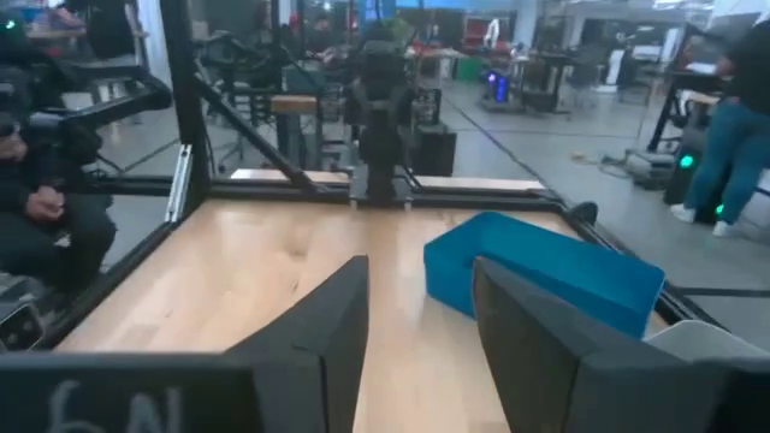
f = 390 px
Along the approach axis, how far is the white bin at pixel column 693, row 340 ahead of the jaws? Measure in millimeters. Answer: The white bin: 211mm.
For alignment with the white bin, how should the TCP move across and up or down in its own frame? Measure in millimeters. Answer: Needs 289mm right and 190mm down to point at the white bin.
